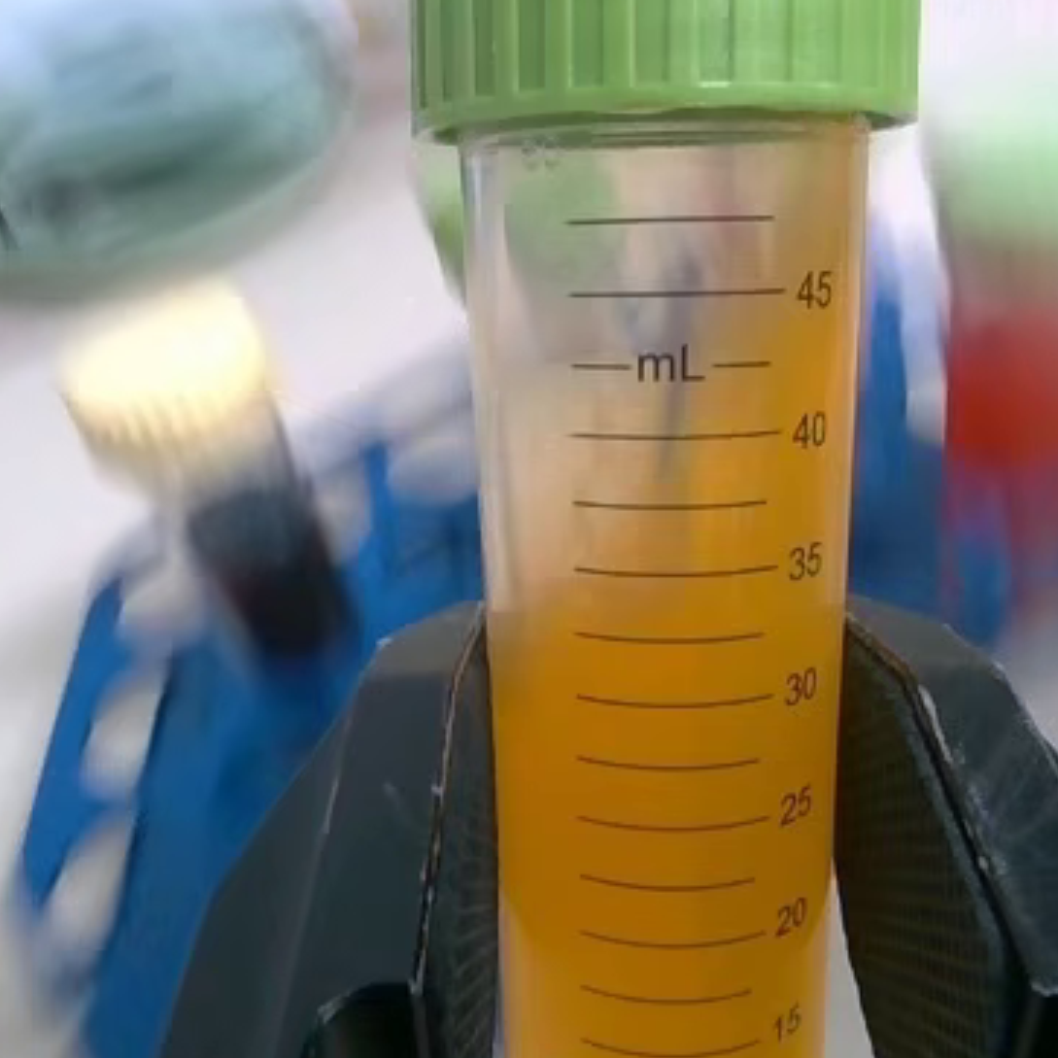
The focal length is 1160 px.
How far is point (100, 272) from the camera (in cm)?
43.3
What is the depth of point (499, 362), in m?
0.081
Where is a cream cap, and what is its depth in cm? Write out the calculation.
Location: (167, 392)
Edge pixels: (85, 440), (262, 351)
Size in the image = √((262 - 85)² + (440 - 351)²) = 198 px
Actual size ≈ 3.1 cm
Distance = focal length × actual size / size in the image = 1160 × 3.1 / 198 = 18.2 cm
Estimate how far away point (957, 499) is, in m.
0.228
